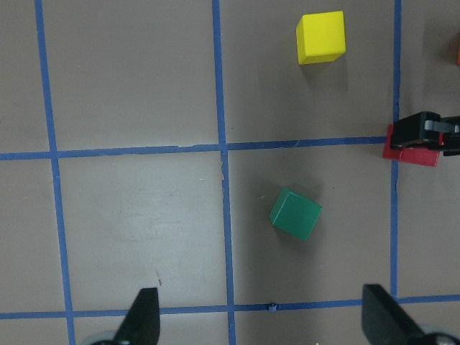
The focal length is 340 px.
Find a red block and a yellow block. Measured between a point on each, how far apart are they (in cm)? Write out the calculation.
Red block: pixel (425, 157), depth: about 43.9 cm
Yellow block: pixel (320, 31), depth: about 41.6 cm
Gap across the image: about 21.2 cm
Depth gap = 43.9 - 41.6 = 2.3 cm
Distance = sqrt(gap across the image^2 + depth gap^2) = sqrt(21.2^2 + 2.3^2) = 21.3 cm
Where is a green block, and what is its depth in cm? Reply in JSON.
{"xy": [295, 215], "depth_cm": 44.3}
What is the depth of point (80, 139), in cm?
47.7
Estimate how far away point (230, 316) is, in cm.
52.0
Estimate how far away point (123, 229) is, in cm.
49.8
